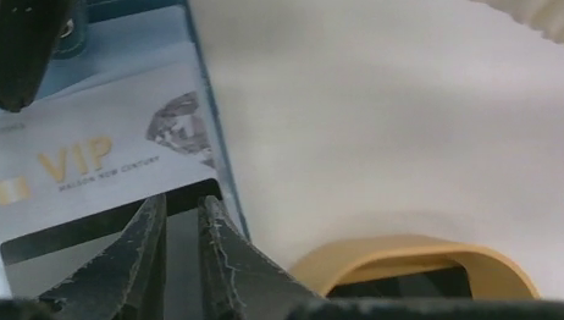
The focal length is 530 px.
The camera depth at the surface at (517,272) is twenty-two centimetres.
The camera depth at the surface at (466,29) is twenty-six centimetres.
The camera depth at the surface at (170,88) is twenty centimetres.
